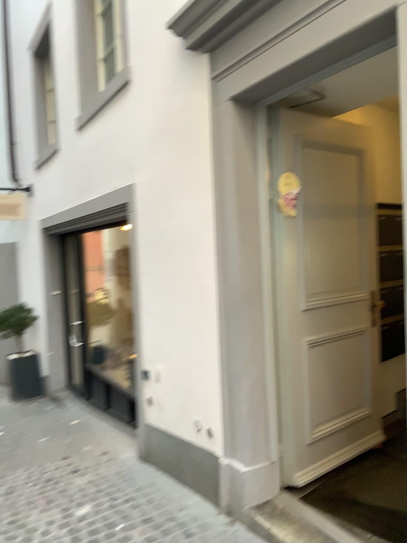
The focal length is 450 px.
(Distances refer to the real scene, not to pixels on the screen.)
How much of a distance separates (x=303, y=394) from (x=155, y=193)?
5.67 ft

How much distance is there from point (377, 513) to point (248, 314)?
51.6 inches

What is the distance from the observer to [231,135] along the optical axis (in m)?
2.54

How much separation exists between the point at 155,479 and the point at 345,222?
7.46 ft

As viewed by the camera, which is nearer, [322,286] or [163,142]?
[322,286]

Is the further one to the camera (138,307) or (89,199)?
(89,199)

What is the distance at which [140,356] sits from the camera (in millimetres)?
3789

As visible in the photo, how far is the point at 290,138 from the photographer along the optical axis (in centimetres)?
273

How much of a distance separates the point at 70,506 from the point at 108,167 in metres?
2.77

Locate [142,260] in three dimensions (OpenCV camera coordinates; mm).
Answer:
(-479, -37, 3568)

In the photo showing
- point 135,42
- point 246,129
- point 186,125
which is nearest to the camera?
point 246,129

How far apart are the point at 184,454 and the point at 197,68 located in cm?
257

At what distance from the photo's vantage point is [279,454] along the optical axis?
8.90 feet

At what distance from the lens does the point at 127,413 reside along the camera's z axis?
4887mm

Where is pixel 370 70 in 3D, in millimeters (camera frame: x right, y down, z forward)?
(857, -994, 2297)

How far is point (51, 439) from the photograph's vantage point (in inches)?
176

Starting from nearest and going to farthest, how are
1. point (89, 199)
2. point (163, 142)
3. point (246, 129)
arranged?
point (246, 129) < point (163, 142) < point (89, 199)

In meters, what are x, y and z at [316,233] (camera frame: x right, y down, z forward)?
(0.72, -0.20, 2.86)

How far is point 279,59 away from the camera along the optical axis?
2.14 meters

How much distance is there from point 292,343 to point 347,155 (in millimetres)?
1338

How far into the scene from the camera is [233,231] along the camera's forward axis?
2.55 m

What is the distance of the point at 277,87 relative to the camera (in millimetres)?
2312

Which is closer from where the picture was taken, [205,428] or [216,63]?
[216,63]
